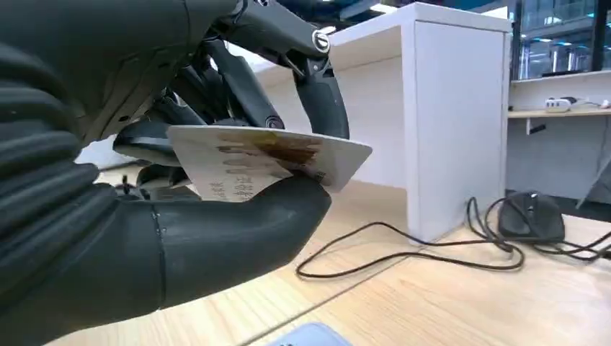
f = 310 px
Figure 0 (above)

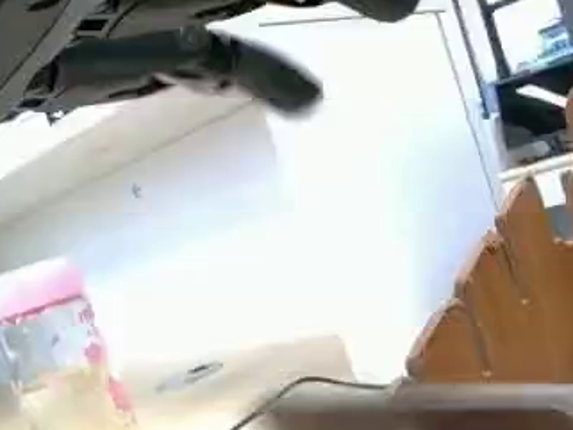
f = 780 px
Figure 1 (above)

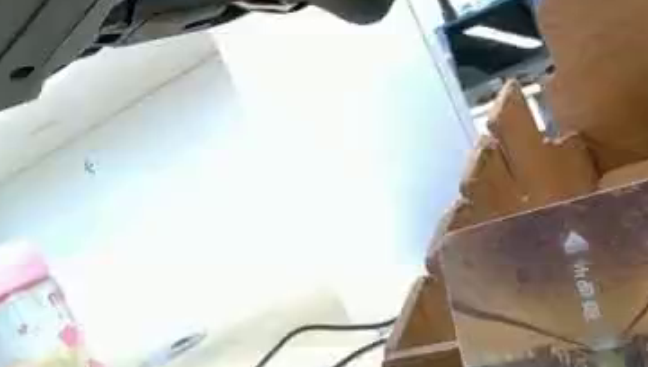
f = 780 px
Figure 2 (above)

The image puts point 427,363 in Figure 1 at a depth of 146 mm.
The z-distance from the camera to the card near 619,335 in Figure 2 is 102 mm.
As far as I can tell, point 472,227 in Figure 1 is 501 mm from the camera.
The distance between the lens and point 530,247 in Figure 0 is 283 mm.
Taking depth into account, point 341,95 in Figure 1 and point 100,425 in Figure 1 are 263 mm apart.
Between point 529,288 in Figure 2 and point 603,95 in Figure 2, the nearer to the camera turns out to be point 529,288 in Figure 2.
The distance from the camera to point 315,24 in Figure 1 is 454 mm.
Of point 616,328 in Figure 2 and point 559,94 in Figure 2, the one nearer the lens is point 616,328 in Figure 2.
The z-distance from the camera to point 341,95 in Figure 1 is 454 mm.
